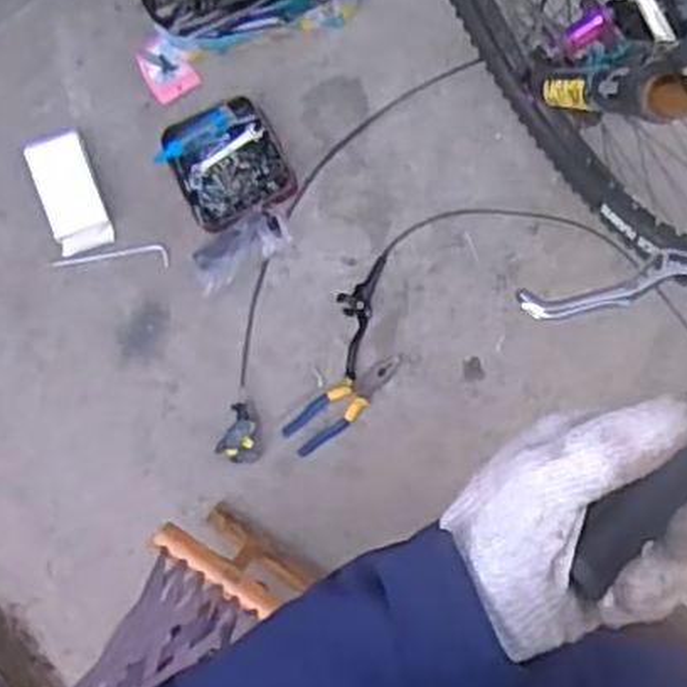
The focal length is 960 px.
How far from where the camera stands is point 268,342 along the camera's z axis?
4.555 ft

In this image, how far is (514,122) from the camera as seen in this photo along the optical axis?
4.601 ft

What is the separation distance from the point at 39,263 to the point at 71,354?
13.9 cm

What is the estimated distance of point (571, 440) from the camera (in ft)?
1.222

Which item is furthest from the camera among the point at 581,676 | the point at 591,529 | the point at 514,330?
the point at 514,330

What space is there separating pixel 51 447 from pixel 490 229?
69.0cm

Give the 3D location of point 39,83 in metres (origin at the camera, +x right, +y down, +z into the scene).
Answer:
(-0.429, -0.371, 1.430)

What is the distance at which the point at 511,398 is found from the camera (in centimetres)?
137.9

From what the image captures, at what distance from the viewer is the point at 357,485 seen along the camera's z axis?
136.4cm

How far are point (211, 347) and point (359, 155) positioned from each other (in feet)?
1.148

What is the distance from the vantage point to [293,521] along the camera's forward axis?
1370 mm

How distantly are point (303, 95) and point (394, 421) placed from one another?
0.495 metres

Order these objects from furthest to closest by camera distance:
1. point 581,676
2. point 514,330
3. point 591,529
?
point 514,330, point 581,676, point 591,529

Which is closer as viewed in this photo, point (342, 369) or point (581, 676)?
point (581, 676)

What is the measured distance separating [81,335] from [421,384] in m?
0.490

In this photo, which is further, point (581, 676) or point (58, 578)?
point (58, 578)

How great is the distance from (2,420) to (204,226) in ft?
1.281

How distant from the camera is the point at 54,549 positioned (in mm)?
1385

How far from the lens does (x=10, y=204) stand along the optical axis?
1431 millimetres

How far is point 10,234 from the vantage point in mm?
1428

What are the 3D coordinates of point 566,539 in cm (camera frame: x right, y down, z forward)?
(8.7, 7.6, 36.7)

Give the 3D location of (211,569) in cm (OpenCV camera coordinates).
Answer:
(-14.7, 25.7, 111.6)

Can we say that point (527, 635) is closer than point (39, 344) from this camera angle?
Yes
